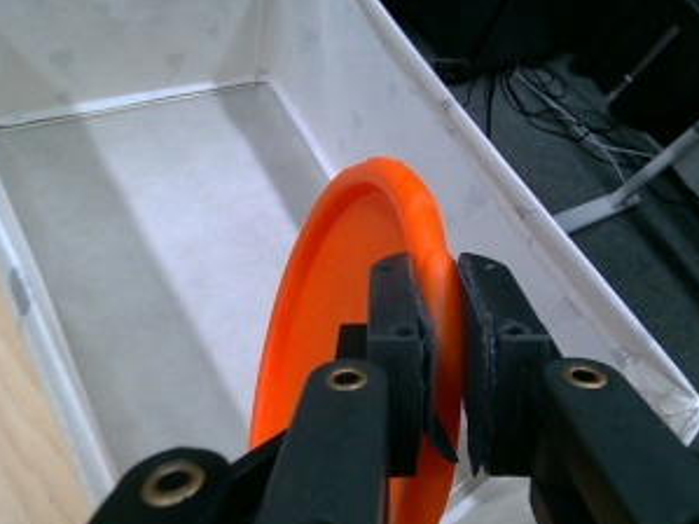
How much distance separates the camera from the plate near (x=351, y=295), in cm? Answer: 20.1 centimetres
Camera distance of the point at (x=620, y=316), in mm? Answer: 294 millimetres
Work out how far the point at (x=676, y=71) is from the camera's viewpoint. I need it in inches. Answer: 63.8 inches
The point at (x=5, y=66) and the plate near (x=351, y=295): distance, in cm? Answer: 37.1 centimetres
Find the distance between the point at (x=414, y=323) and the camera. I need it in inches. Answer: 3.2 inches
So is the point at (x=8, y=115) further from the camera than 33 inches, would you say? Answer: no
